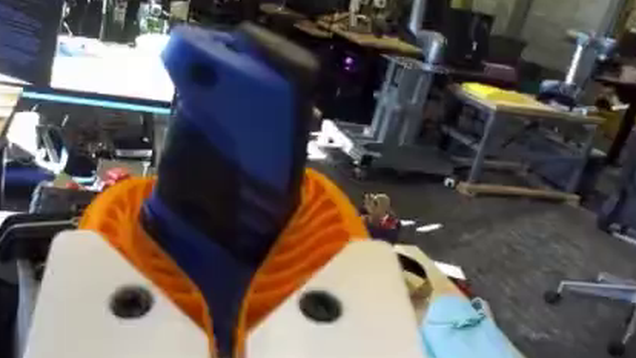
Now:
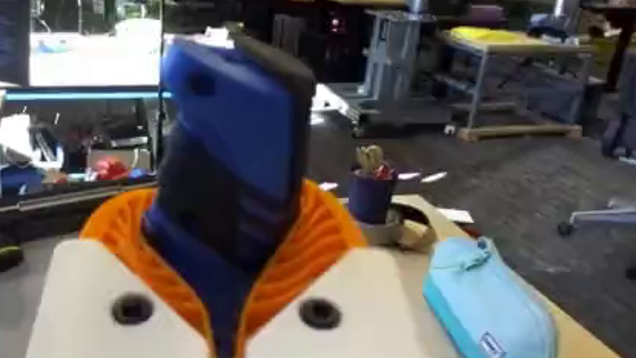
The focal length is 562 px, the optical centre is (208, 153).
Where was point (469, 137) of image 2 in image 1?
[467, 192]
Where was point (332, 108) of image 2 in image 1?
[336, 145]
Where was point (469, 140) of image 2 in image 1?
[467, 195]
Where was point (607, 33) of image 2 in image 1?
[614, 107]
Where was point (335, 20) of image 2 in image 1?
[349, 59]
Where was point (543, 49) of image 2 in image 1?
[550, 115]
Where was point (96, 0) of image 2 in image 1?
[117, 9]
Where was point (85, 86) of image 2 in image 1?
[100, 94]
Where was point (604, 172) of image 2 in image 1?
[597, 245]
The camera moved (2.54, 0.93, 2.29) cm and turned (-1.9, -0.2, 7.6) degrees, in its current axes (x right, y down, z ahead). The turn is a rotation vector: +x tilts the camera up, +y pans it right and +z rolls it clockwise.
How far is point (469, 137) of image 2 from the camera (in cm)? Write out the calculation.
Match in image 1: (467, 192)
Lens distortion: small
With the camera's turn undone = (467, 192) rotated by (1.9, 0.2, -7.6) degrees = (471, 139)
Disparity in x = 471 − 469 = 2 px, too small to triangulate
Depth by eye ≈ 400.7 cm
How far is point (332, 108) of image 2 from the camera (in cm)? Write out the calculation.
Match in image 1: (336, 145)
Lens distortion: small
With the camera's turn undone = (336, 145) rotated by (1.9, 0.2, -7.6) degrees = (335, 109)
Disparity in x = 335 − 332 = 3 px, too small to triangulate
Depth by eye ≈ 451.4 cm
